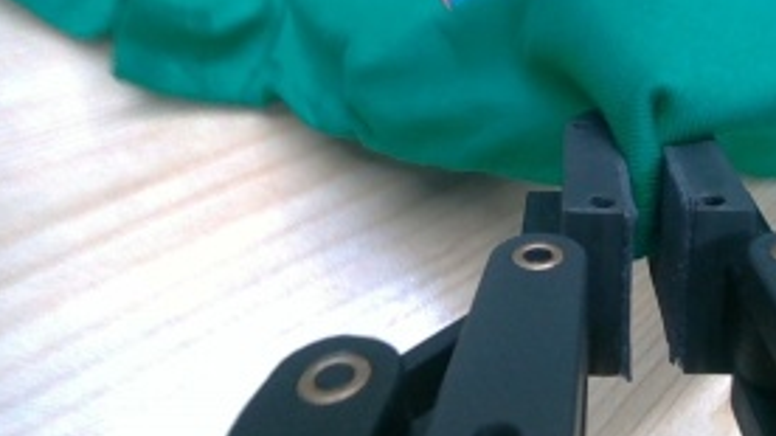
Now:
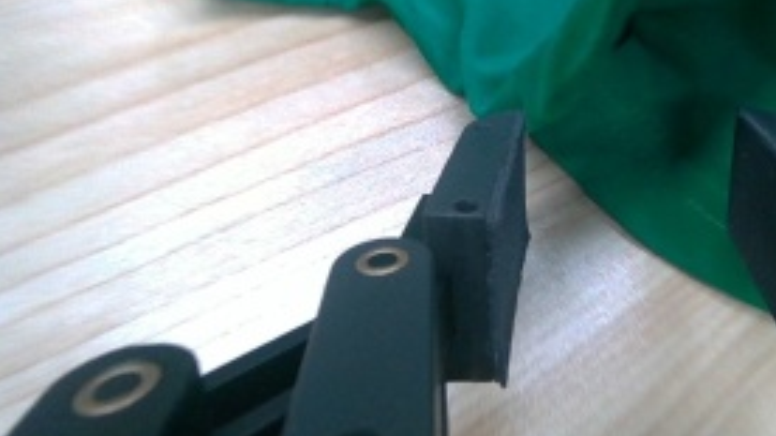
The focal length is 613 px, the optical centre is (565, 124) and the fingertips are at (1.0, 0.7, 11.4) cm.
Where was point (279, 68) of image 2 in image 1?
[204, 159]
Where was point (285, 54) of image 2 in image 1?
[208, 147]
